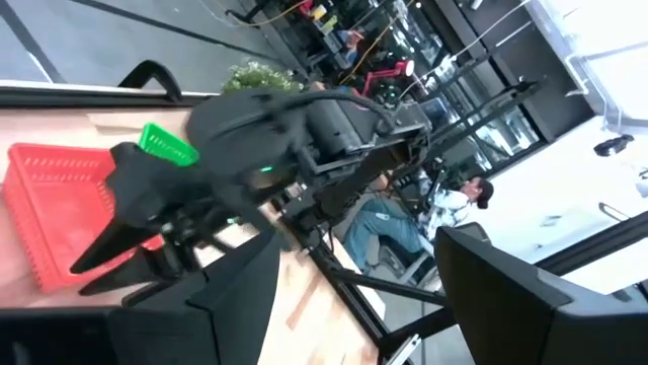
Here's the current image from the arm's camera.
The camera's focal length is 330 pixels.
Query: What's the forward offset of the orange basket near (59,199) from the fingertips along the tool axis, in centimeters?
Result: About 26.1cm.
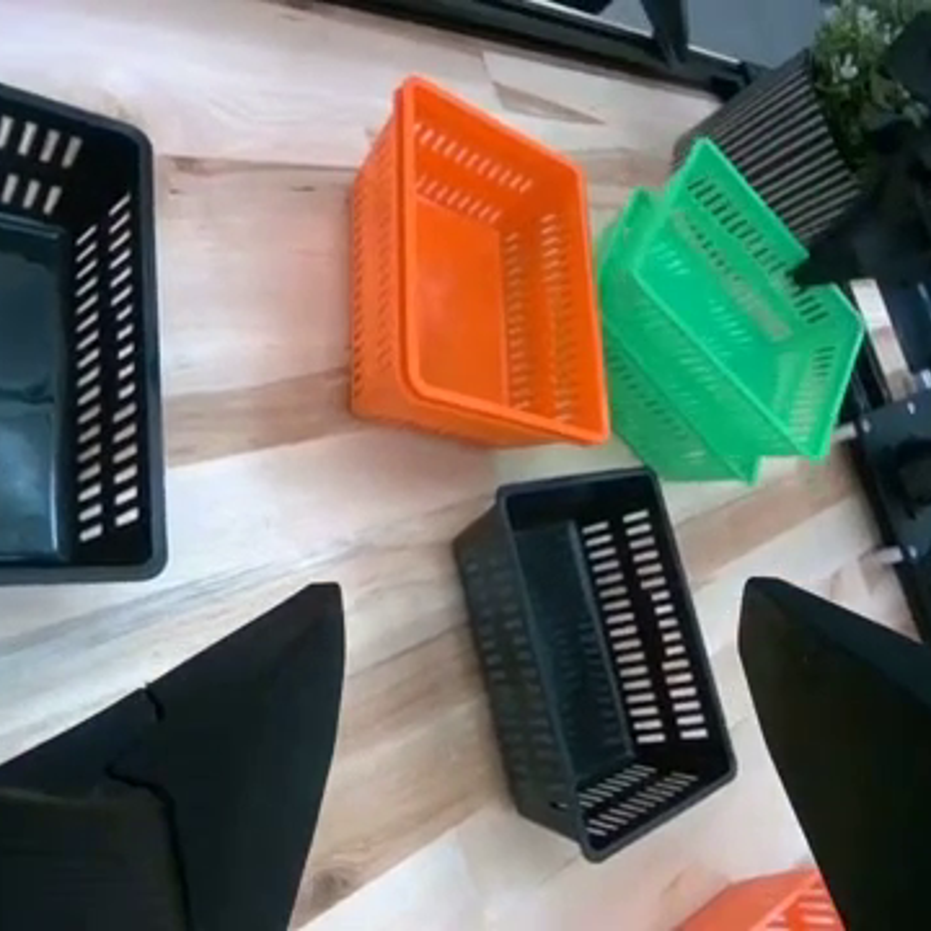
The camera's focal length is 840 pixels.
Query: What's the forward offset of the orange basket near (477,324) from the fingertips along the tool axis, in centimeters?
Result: About 35.1cm.
